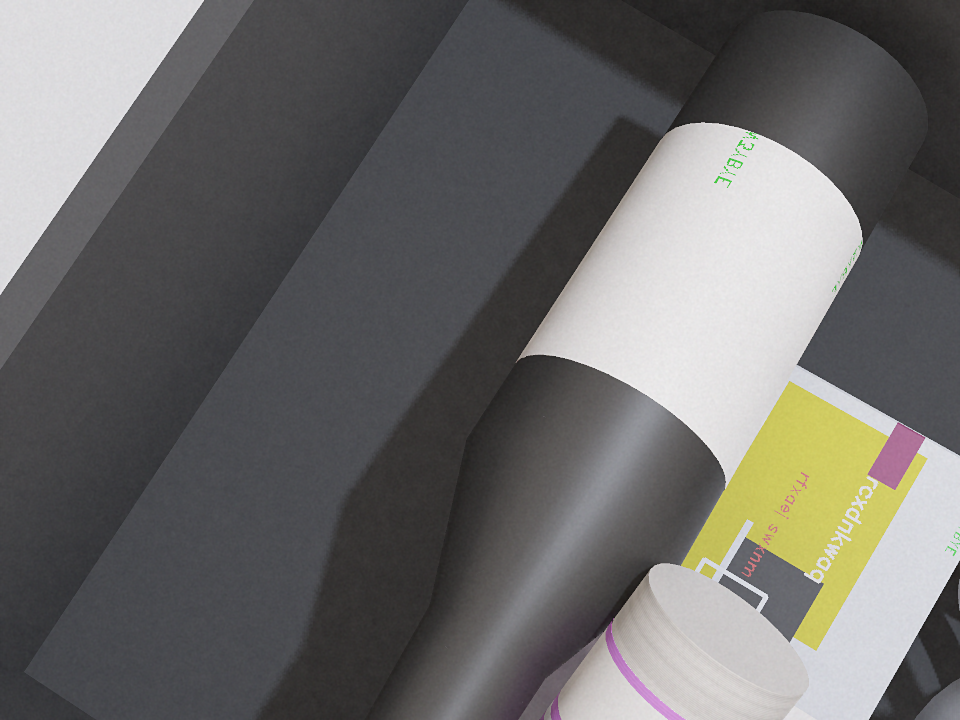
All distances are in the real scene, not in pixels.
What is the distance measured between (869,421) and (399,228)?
0.535 ft

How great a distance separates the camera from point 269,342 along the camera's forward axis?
0.480 metres

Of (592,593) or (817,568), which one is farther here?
(817,568)

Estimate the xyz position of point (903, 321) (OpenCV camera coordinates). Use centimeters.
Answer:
(13.4, -1.2, 48.1)

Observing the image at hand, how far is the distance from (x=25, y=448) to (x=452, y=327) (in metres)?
0.165

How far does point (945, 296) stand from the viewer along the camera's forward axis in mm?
482

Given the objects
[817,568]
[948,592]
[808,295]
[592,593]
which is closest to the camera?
[592,593]

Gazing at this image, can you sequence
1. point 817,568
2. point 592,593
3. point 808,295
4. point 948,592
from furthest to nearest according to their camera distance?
1. point 948,592
2. point 817,568
3. point 808,295
4. point 592,593

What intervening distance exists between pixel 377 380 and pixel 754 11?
0.161 meters

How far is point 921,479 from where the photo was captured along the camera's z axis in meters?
0.402

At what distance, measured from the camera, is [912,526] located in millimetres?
400

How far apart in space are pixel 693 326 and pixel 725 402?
0.76 inches

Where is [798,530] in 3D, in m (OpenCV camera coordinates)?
(0.085, 0.045, 0.403)

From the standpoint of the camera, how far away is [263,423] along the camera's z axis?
0.476 metres

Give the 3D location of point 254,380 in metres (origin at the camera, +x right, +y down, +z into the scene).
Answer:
(-0.071, 0.006, 0.478)

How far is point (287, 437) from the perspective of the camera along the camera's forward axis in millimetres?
475

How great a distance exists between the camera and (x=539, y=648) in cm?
34.3

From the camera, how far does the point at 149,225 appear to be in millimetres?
342

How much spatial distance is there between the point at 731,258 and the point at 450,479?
0.476 ft

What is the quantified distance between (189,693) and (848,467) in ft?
0.685

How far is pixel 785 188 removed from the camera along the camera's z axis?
36.9cm

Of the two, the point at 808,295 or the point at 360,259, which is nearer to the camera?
the point at 808,295

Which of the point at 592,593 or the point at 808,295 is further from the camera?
the point at 808,295
